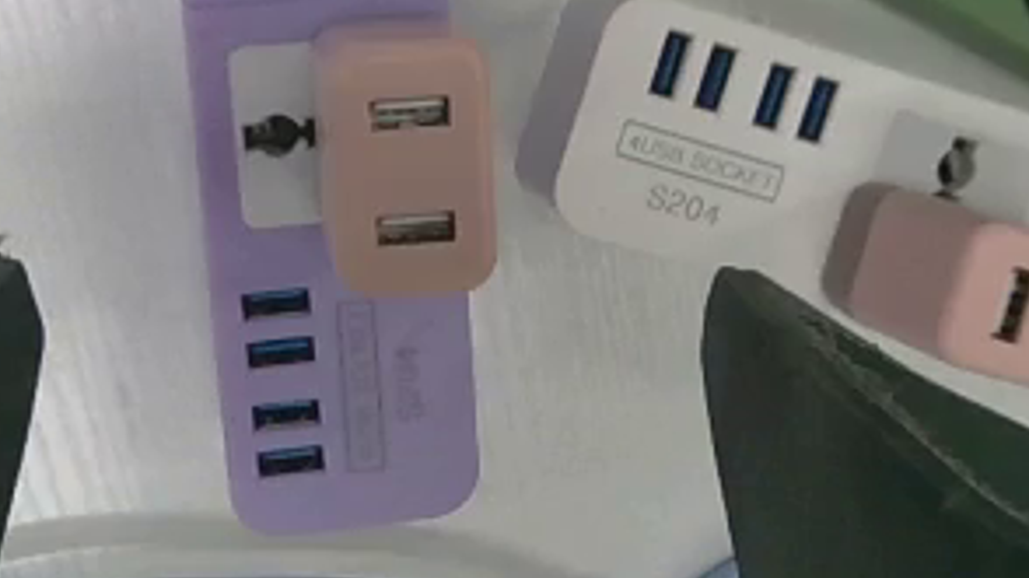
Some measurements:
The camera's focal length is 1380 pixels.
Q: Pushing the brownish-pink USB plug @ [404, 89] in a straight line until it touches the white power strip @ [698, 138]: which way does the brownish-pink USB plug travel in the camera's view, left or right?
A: right
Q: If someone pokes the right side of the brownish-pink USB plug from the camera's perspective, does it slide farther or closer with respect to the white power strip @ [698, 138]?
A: farther
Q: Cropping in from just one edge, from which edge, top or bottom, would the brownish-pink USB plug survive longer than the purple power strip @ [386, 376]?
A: bottom
